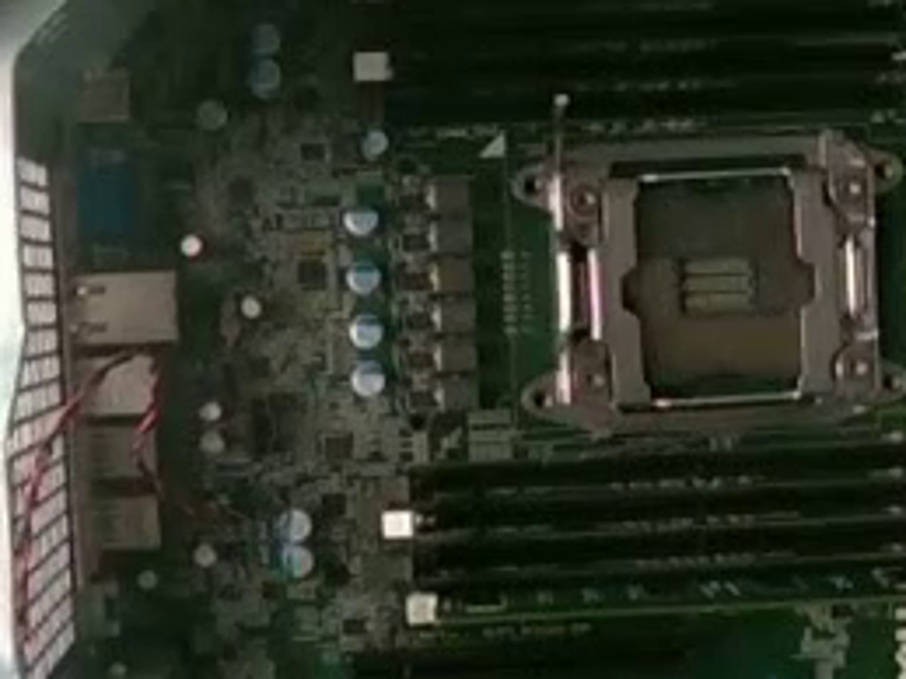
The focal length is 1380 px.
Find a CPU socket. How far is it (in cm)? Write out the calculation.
Position in the image: (711, 257)
Opposite edges: (559, 291), (877, 275)
Size in the image = √((877 - 559)² + (291 - 275)²) = 318 px
Physical size ≈ 8.4 cm
Depth = focal length × physical size / size in the image = 1380 × 8.4 / 318 = 36.5 cm
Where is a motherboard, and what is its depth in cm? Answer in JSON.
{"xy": [652, 404], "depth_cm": 35.8}
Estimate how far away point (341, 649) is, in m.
0.362
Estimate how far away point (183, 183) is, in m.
0.356
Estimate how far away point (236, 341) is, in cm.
35.6
